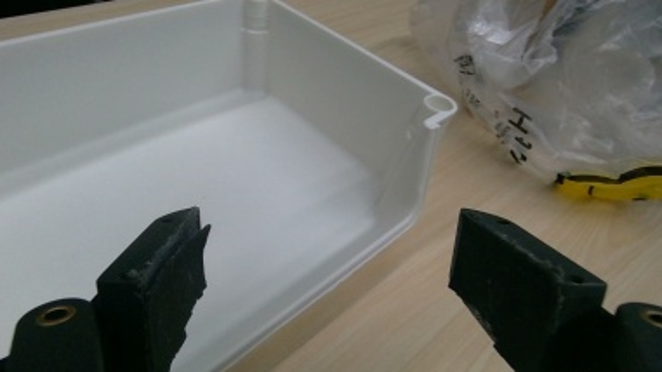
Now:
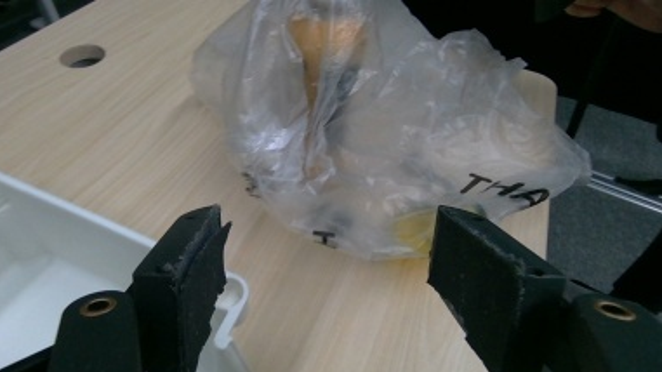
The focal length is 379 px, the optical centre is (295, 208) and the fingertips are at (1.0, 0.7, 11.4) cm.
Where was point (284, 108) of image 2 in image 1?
[516, 11]
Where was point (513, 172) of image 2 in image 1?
out of view
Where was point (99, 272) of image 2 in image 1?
[307, 117]
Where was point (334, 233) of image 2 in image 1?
[526, 138]
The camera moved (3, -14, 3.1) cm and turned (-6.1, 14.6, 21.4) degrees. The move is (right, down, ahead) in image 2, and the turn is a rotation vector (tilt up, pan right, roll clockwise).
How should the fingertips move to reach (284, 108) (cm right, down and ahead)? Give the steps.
Match in image 1: (516, 11)
Lens distortion: small
Corrected for the turn = (516, 11) rotated by (6.1, -14.6, -21.4) degrees = (324, -73)
Shift in y = -73 - 108 = -181 px
Pixels from centre = -73 - 208 = -281 px
Depth = (focal length × move down - pixels from centre × move ahead) / shift = (379 × (-14) - (-281) × 3.1) / (-181) = (-5306 - (-871.1)) / (-181) = -4434.9 / (-181) = 24.5 cm
Right of the camera = (x - centre x) × depth / focal length = (284 - 295) × 24.5 / 379 = -0.7 cm
Down from the camera = (y - centre y) × depth / focal length = (108 - 208) × 24.5 / 379 = -6.5 cm
From the fingertips = (right, down, depth) - fingertips = (-0.7, -6.5, 24.5) - (1.0, 0.7, 11.4) = (-1.7, -7.2, 13.1) cm
Would the fingertips close on that exact spot? no
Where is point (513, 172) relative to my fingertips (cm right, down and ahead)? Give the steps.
Match in image 1: out of view, so can't triangulate
Estimated depth ≈ 30.1 cm
Right of the camera ≈ 17.5 cm
Down from the camera ≈ -2.9 cm
From the fingertips = (right, down, depth) - fingertips = (17.5, -2.9, 30.1) - (1.0, 0.7, 11.4) = (16.5, -3.6, 18.7) cm
Would the fingertips close on that exact spot? no
